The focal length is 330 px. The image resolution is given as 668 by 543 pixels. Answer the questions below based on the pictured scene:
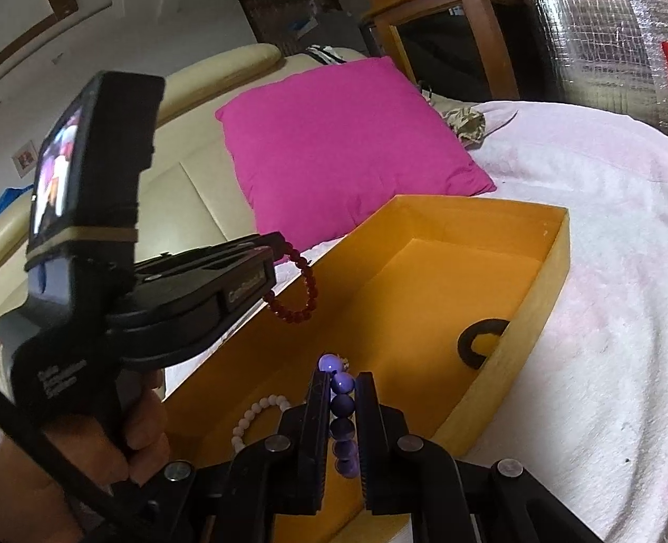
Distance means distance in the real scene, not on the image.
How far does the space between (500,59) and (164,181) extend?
862 mm

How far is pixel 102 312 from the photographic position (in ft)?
0.24

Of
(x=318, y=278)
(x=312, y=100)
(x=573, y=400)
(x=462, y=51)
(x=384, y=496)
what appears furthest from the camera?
(x=462, y=51)

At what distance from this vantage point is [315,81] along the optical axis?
1.674ft

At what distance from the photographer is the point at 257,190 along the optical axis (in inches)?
18.73

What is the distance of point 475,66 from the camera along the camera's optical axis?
708mm

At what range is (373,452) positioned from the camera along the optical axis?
0.231 ft

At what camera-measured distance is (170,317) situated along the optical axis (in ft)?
0.27

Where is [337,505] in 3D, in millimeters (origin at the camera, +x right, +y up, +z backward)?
(2, -144, -163)

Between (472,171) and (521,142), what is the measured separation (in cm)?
13.7

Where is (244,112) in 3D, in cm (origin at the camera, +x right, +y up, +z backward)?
(-16.0, 28.9, -51.9)

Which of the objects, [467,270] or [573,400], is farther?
[467,270]

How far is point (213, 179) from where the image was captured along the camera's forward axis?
1.852 ft

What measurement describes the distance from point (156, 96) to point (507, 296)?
0.892ft

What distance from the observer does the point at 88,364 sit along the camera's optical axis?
6.8 cm

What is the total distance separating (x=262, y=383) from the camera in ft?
0.94

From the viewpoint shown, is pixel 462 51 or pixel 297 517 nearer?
pixel 297 517

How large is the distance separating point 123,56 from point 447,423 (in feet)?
15.60

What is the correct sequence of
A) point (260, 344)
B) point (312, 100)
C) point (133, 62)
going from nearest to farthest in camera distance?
point (260, 344), point (312, 100), point (133, 62)

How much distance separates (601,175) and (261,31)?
4.69 m

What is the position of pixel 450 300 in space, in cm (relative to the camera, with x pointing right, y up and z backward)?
(10.3, -2.4, -27.2)

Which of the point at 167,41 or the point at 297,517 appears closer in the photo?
the point at 297,517

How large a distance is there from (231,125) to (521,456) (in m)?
0.61
